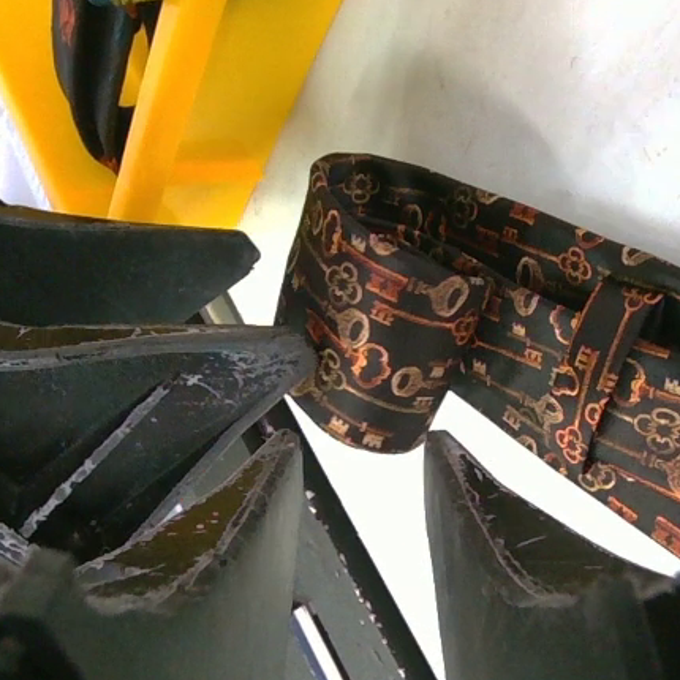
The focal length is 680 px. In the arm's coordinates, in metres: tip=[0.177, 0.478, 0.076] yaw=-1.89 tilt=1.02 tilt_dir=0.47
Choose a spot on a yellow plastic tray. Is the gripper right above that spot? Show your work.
Yellow plastic tray: pixel (220, 75)
Going straight down, the gripper lands at: (516, 392)
Offset right in the picture: about -0.086 m
Offset up in the picture: about 0.088 m
Picture right, in the arm's axes = (cos(yaw), sin(yaw)) = (cos(-1.89), sin(-1.89)) = (-0.314, -0.949)
Picture up, in the arm's axes = (-sin(yaw), cos(yaw)) = (0.949, -0.314)
Move = offset right * picture right + offset up * picture up = -0.086 * (-0.314, -0.949) + 0.088 * (0.949, -0.314) = (0.111, 0.054) m
Target = tip + move = (0.177, 0.478) + (0.111, 0.054) = (0.288, 0.532) m
Distance to move = sqrt(0.111^2 + 0.054^2) = 0.123 m
Lined up (within 0.02 m)? 0.123 >= 0.02, so no
